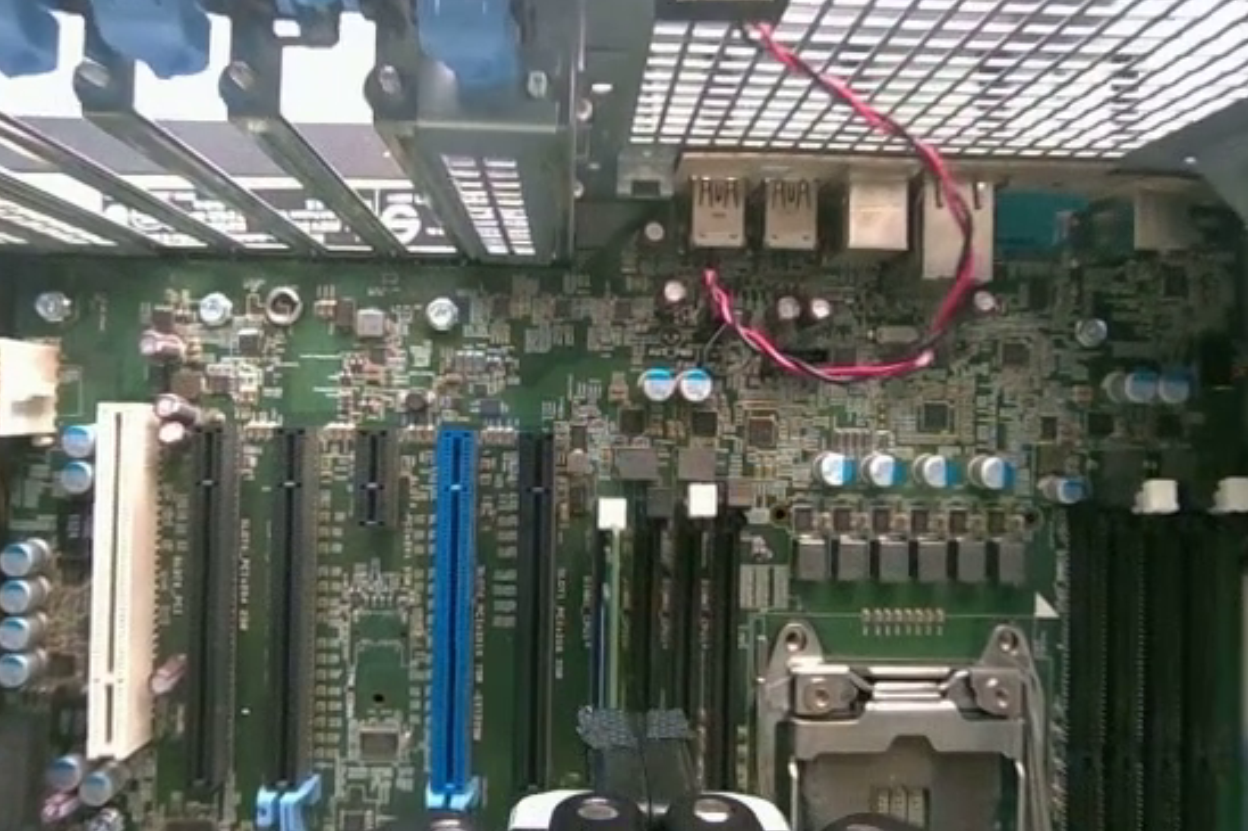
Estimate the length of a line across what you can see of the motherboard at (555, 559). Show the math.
Physical size ≈ 27.1 cm
Edges: (11, 593), (1071, 527)
Apparent size = √((1071 − 11)² + (593 − 527)²) = 1062 px
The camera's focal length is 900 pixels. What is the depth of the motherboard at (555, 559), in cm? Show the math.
Depth = focal length × physical size ÷ apparent size = 900 × 27.1 ÷ 1062 = 23.0 cm
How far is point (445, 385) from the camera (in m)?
0.23
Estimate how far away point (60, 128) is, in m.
0.14
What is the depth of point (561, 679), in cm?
23.1
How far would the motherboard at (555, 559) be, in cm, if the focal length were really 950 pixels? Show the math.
Depth = focal length × physical size ÷ apparent size = 950 × 27.1 ÷ 1062 = 24.2 cm
